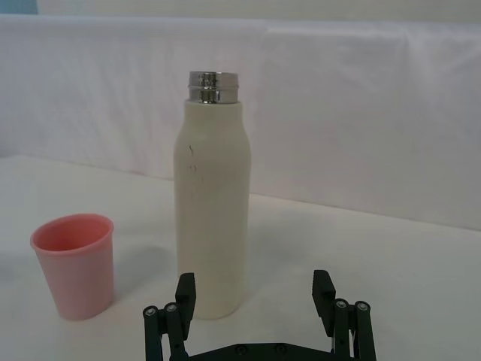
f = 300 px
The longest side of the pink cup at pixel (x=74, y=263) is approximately 10.0 centimeters.
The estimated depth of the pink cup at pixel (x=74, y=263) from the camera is 25.0 centimeters.
